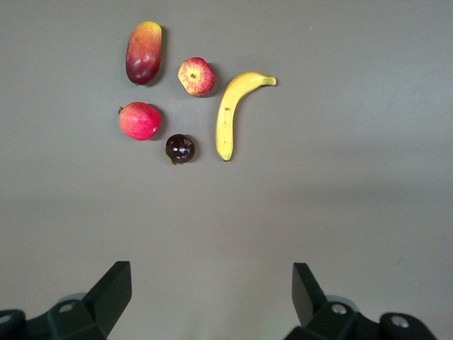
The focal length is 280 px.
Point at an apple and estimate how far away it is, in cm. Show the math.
Pixel: (195, 74)
Edges: (185, 60), (207, 93)
Apparent size = sqrt((207 - 185)^2 + (93 - 60)^2) = 40 px
Real size: about 7.1 cm
Depth = focal length * real size / apparent size = 280 * 7.1 / 40 = 49.7 cm
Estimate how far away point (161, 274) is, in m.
0.661
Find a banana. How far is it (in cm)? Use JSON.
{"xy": [245, 81], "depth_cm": 53.1}
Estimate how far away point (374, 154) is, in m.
0.561
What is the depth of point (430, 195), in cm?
56.5
